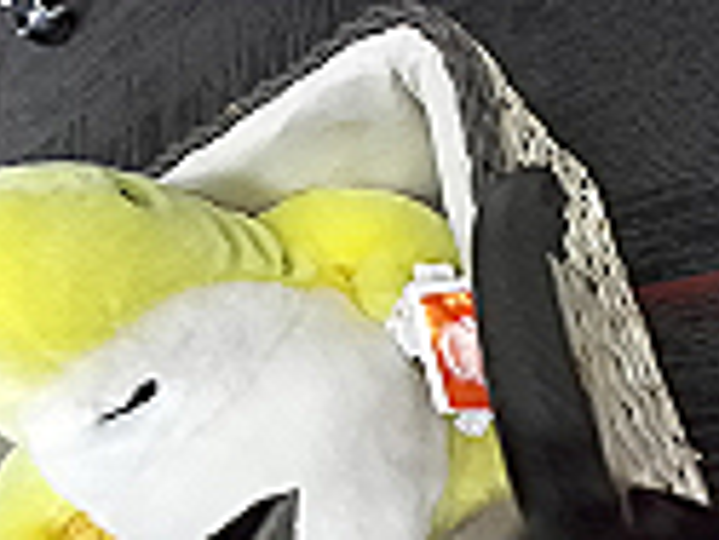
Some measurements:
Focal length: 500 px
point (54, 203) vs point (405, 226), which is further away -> Point (405, 226) is further away.
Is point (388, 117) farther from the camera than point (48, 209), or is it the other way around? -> The more distant is point (388, 117).
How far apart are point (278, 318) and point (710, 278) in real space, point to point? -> 21.2 cm
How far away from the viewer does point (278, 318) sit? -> Approximately 19.5 cm.
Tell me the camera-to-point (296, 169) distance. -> The depth is 23.4 cm.
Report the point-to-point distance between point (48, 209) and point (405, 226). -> ~13.5 cm
